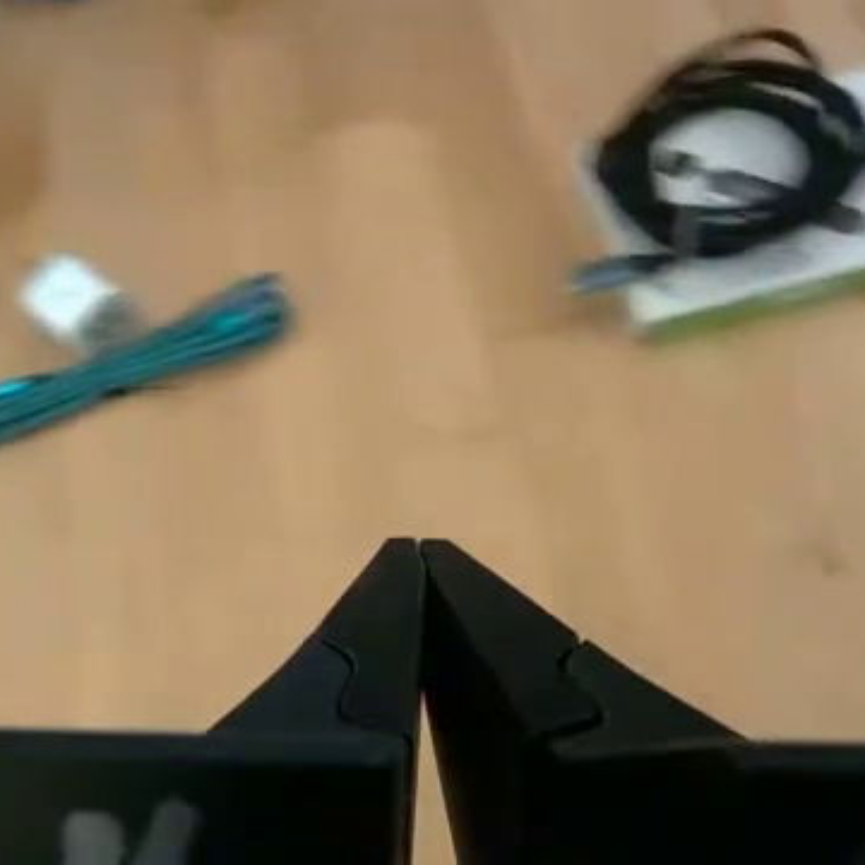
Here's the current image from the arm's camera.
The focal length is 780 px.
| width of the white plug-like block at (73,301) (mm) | 33 |
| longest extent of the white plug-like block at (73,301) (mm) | 47 |
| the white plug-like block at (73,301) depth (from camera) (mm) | 333 |
